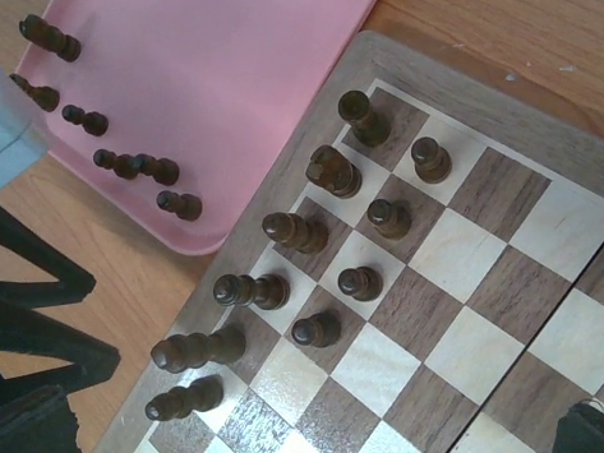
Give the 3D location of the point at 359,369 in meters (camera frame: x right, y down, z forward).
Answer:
(0.026, 0.064, 0.219)

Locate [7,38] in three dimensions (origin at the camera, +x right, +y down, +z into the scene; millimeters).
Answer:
(-225, -143, 390)

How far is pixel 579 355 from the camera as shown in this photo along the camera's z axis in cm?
18.6

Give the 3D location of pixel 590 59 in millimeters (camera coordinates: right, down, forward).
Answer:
(130, -75, 224)

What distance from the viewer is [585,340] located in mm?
186

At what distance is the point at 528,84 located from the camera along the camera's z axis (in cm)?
23.3

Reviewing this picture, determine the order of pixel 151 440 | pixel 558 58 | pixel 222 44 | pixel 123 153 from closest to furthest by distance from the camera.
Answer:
pixel 558 58
pixel 151 440
pixel 222 44
pixel 123 153

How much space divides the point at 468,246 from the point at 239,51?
0.178m

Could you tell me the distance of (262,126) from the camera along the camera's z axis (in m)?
0.284

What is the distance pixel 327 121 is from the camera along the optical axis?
0.245 metres

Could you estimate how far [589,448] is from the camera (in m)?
0.077

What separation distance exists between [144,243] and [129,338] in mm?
59

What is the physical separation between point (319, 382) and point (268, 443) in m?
0.040

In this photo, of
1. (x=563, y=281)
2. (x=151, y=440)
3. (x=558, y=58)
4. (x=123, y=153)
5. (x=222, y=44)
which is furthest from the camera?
(x=123, y=153)

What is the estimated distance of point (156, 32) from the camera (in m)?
0.327

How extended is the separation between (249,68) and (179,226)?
10.1 cm

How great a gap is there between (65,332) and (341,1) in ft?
0.703

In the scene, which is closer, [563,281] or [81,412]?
[563,281]

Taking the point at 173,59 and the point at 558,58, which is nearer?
the point at 558,58

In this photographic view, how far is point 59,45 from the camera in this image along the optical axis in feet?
1.114

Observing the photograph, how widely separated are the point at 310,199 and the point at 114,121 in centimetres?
16.4

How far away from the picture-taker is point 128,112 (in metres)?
0.327
